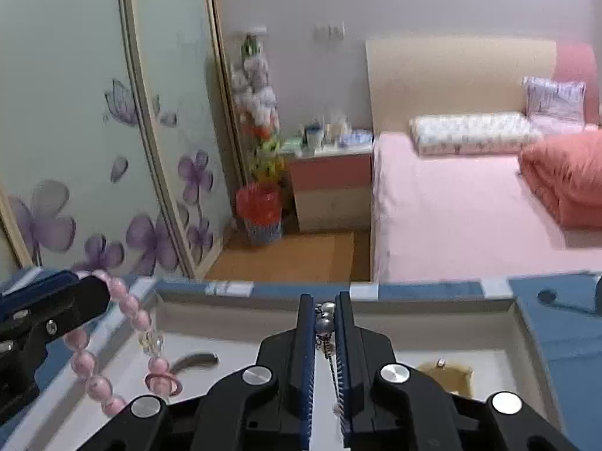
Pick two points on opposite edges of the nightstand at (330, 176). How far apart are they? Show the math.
Real span ≈ 46.4 cm
Edges: (329, 147), (332, 229)
Span in the image = √((332 - 329)² + (229 - 147)²) = 82 px
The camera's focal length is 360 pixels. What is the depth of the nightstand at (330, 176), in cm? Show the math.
Depth = focal length · real span / span in the image = 360 · 46.4 / 82 = 203.7 cm
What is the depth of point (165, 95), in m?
1.493
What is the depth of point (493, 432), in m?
0.059
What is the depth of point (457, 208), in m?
1.153
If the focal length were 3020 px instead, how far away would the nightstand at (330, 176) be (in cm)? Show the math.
Depth = focal length · real span / span in the image = 3020 · 46.4 / 82 = 1708.9 cm
